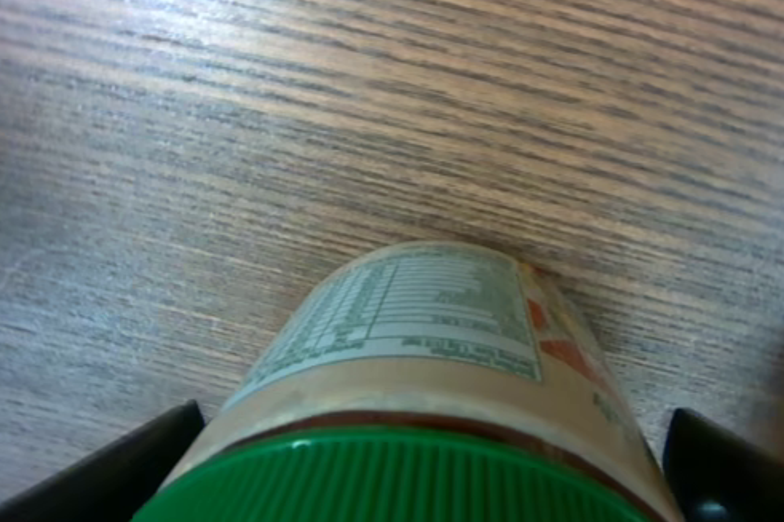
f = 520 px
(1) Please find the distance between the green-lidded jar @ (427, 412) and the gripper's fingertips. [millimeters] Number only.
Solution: 42
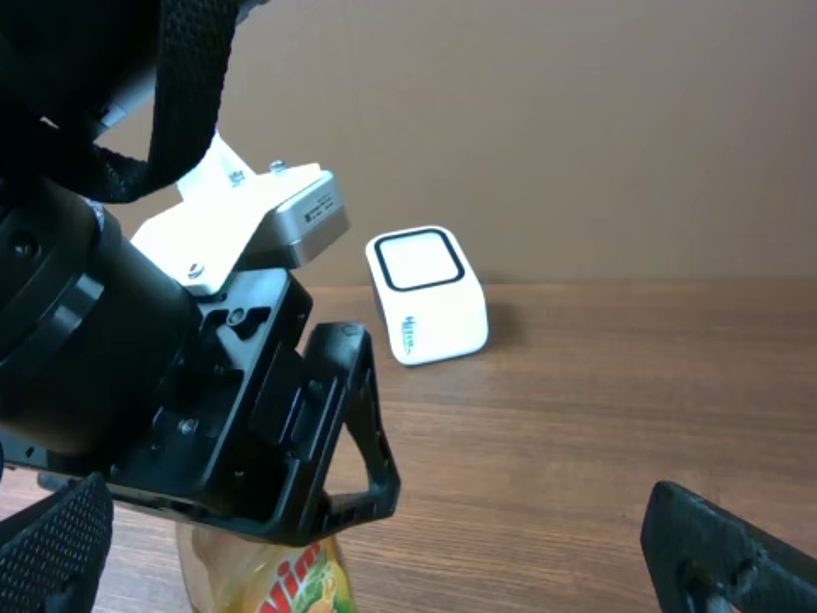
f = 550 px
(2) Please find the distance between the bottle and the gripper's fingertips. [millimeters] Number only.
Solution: 118
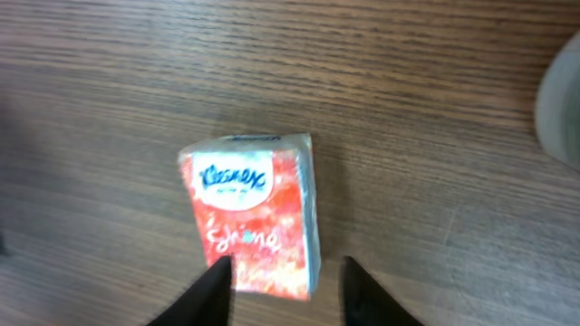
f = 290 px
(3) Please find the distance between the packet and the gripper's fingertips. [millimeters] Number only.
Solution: 40
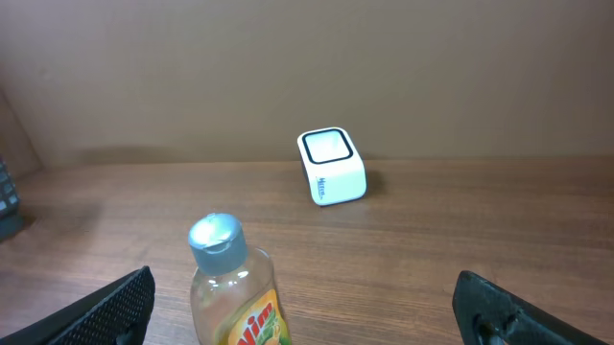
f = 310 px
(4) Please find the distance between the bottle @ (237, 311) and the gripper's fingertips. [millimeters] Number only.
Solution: 111
